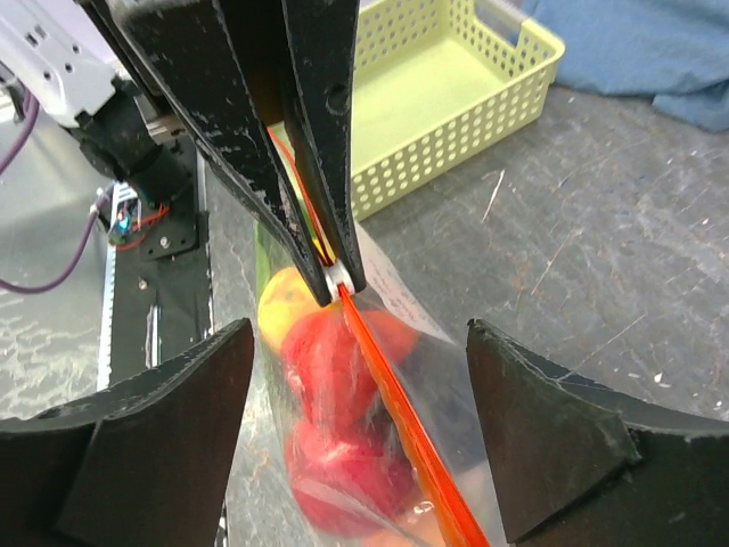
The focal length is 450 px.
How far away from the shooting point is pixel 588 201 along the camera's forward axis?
0.432 metres

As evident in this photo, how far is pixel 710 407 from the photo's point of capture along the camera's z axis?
0.335 m

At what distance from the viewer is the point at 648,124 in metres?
0.457

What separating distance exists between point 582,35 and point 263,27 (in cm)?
52.8

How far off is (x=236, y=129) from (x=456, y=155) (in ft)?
1.225

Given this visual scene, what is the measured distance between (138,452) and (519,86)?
17.52 inches

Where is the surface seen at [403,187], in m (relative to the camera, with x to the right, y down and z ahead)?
(0.041, -0.090, 0.459)

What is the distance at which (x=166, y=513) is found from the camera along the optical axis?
8.5 centimetres

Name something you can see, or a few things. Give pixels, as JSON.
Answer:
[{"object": "food", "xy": [330, 377]}, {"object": "bag", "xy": [439, 365]}, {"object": "zipper", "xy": [392, 388]}]

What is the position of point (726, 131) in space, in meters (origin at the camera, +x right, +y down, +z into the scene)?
(0.358, -0.142, 0.436)

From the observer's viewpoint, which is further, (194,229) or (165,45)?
(194,229)

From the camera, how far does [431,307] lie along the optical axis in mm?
415

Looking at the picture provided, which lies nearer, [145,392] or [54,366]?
[145,392]

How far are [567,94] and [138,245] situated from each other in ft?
1.708

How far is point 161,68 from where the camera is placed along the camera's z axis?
101mm

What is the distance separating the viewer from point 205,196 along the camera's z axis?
1.757ft

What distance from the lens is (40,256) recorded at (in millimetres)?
545

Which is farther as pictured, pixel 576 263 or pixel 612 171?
pixel 612 171
